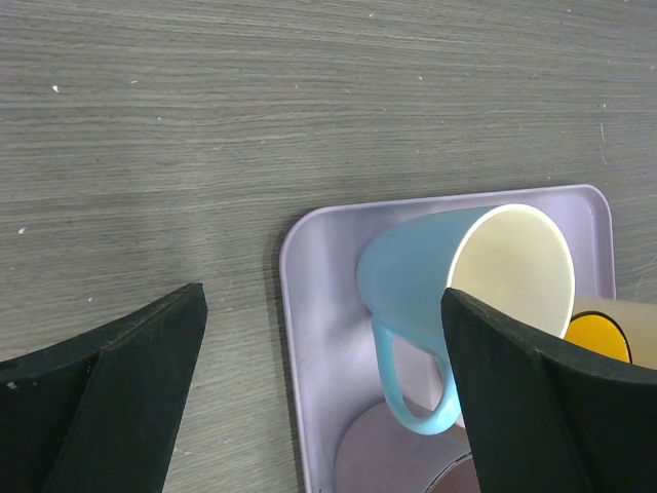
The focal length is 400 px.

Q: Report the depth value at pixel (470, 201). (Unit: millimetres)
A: Maybe 302 mm.
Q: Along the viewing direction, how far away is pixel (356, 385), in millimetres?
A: Somewhere near 267 mm.
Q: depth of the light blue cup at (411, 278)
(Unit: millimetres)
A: Maybe 193 mm.
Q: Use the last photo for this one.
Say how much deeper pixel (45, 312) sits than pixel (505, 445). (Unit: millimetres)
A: by 102 mm
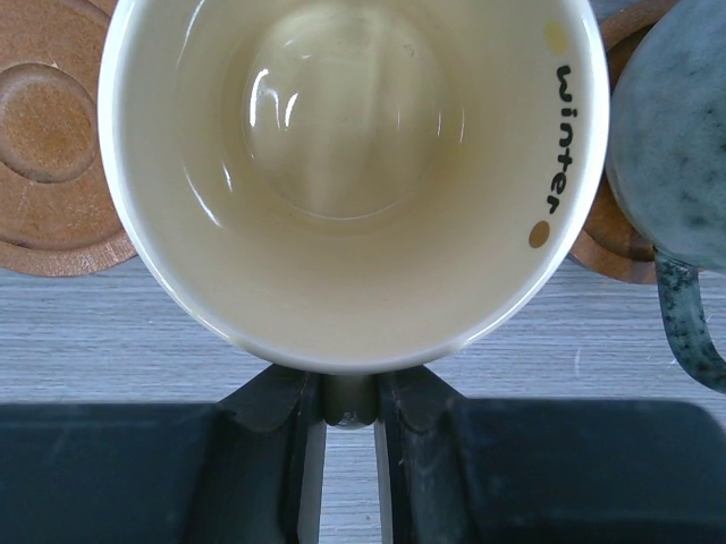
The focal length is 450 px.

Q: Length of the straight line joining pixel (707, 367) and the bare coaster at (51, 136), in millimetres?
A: Just about 240 mm.
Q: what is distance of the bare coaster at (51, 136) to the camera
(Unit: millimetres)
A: Somewhere near 159 mm.
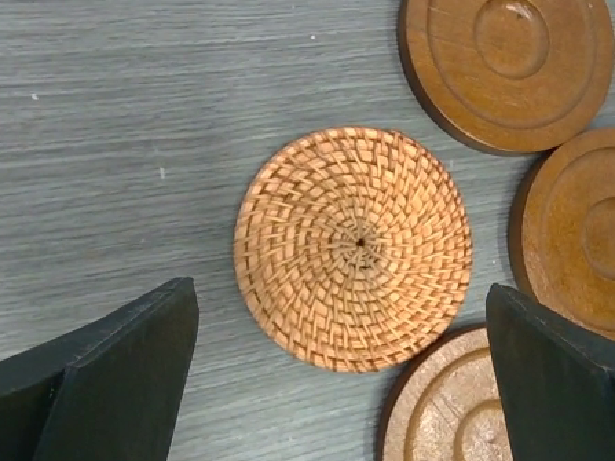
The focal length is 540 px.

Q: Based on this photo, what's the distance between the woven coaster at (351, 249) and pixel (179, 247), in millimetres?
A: Close to 71 mm.
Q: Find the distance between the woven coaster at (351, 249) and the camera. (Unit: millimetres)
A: That's 231 mm.
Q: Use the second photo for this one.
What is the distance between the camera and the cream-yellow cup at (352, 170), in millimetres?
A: It's about 145 mm away.
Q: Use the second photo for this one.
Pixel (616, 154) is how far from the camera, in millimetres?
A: Somewhere near 144 mm.
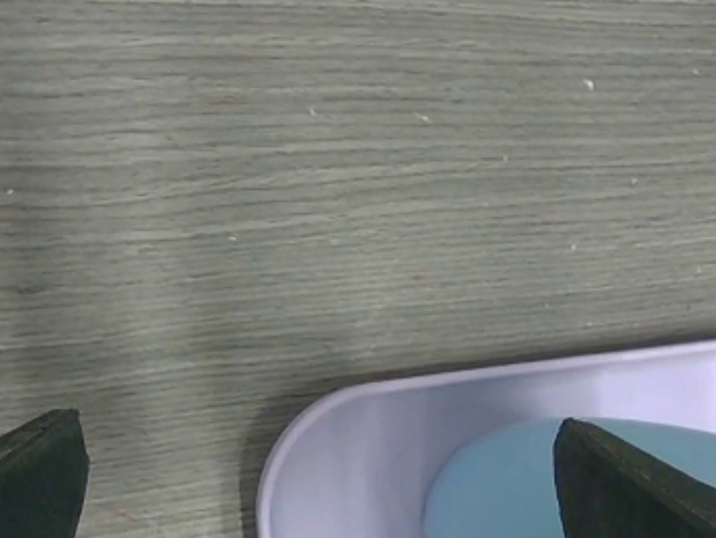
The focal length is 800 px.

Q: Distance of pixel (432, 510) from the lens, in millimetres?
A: The depth is 232 mm.
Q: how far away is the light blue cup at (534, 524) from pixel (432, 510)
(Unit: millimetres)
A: About 53 mm.
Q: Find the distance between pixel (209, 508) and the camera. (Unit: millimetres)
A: Its depth is about 217 mm.
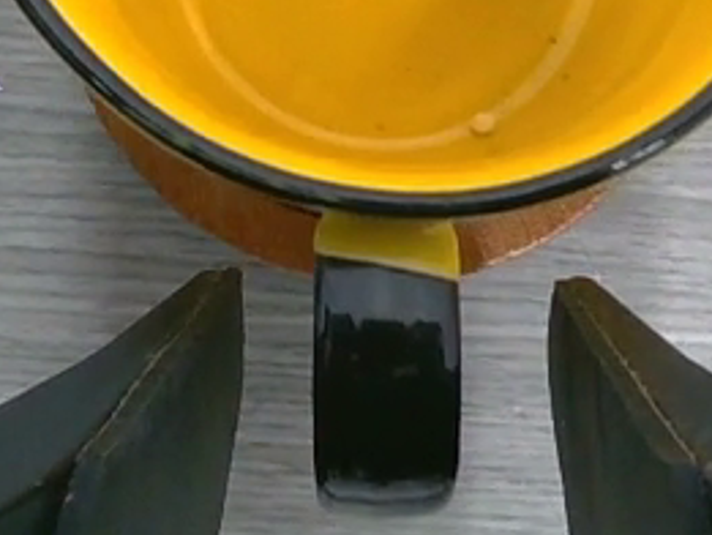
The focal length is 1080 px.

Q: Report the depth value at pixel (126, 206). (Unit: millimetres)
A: It's roughly 189 mm from the lens.
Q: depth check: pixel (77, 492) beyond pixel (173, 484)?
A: No
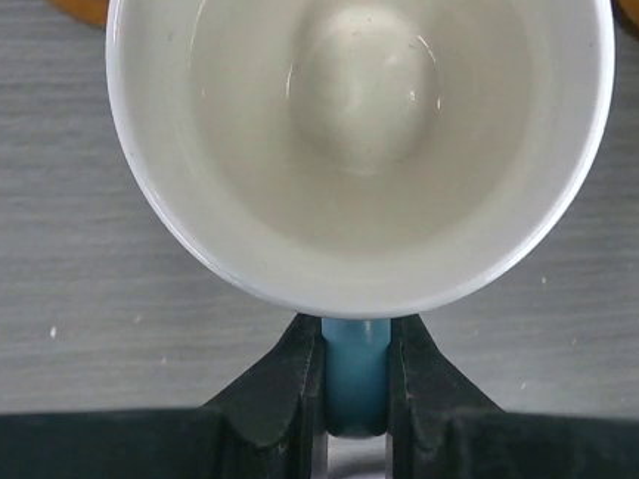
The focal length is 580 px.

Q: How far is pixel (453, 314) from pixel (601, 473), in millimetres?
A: Roughly 243 mm in a straight line.
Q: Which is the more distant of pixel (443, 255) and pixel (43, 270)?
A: Pixel (43, 270) is farther.
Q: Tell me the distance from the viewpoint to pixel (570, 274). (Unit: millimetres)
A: I'd say 269 mm.
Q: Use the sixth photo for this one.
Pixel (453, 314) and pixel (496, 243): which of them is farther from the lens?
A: The more distant is pixel (453, 314).
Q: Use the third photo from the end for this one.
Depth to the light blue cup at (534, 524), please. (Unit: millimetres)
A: It's about 185 mm away.
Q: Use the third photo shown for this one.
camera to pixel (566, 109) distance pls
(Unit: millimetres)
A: I'd estimate 247 mm.
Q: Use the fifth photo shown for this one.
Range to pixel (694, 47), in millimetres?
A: 108 mm from the camera.
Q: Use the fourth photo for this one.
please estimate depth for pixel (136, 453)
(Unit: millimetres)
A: Approximately 210 mm.
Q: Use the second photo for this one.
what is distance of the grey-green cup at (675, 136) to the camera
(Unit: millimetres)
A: 118 mm.
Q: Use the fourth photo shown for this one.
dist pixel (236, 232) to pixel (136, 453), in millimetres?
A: 66 mm
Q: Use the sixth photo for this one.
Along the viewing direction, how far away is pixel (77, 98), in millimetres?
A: 251 mm or so.
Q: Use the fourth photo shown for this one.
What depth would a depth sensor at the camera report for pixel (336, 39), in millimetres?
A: That's 234 mm.
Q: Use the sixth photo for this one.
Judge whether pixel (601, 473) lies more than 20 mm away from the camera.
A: Yes
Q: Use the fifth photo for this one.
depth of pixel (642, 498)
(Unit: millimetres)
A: It's about 91 mm away.
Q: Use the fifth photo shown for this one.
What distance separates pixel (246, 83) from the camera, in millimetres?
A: Its depth is about 166 mm.
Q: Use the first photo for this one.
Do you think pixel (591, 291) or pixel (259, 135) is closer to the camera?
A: Pixel (259, 135) sits closer.
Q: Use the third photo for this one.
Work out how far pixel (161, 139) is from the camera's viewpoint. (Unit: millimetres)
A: Close to 225 mm.
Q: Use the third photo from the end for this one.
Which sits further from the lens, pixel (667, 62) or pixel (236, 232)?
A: Pixel (667, 62), I'd say.
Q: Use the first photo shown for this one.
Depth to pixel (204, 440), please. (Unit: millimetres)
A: The camera is 230 mm from pixel (204, 440).
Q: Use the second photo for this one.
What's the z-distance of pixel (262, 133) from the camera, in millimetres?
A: 138 mm from the camera.
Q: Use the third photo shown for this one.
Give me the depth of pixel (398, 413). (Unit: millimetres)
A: It's roughly 226 mm from the lens.
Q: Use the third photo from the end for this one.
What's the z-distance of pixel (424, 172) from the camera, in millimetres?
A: That's 244 mm.
